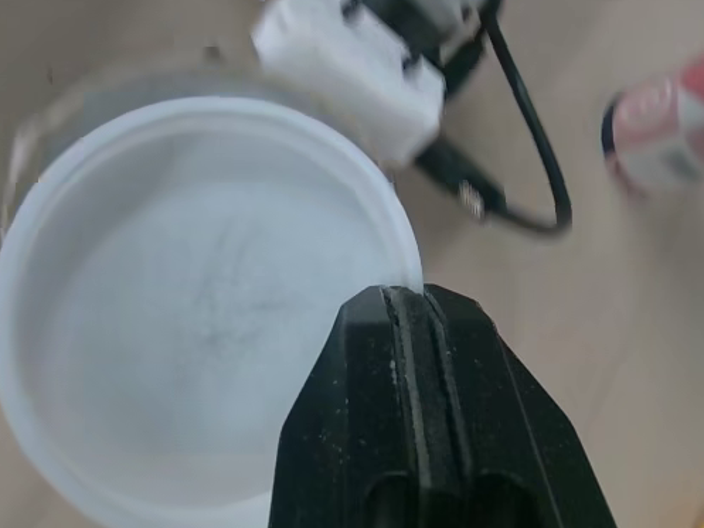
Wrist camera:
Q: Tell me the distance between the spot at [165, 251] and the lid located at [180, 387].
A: around 2.5cm
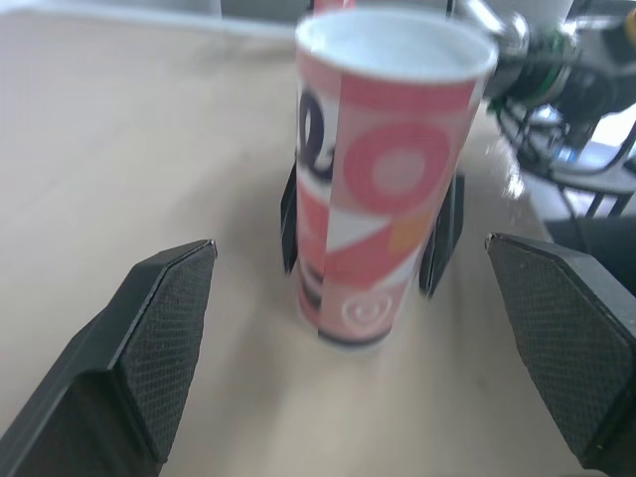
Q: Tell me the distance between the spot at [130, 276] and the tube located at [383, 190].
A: around 10.0cm
